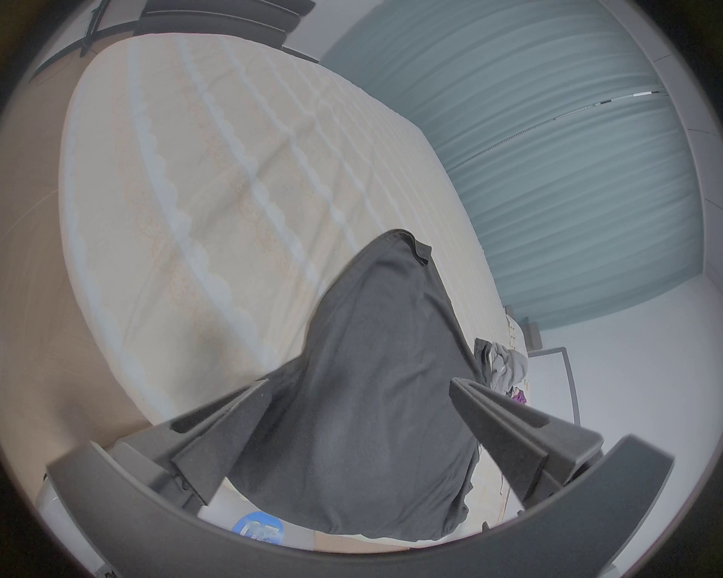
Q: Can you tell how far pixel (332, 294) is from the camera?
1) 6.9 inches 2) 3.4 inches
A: 1) 6.9 inches
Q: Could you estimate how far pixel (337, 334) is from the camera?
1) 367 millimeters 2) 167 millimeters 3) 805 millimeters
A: 2) 167 millimeters
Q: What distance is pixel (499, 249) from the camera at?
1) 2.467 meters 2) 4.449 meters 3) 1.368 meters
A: 3) 1.368 meters
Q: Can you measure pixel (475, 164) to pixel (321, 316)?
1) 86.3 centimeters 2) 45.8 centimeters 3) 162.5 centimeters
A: 3) 162.5 centimeters
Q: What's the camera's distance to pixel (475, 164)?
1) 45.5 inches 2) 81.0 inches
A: 1) 45.5 inches
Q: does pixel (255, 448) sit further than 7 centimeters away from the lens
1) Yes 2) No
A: 1) Yes
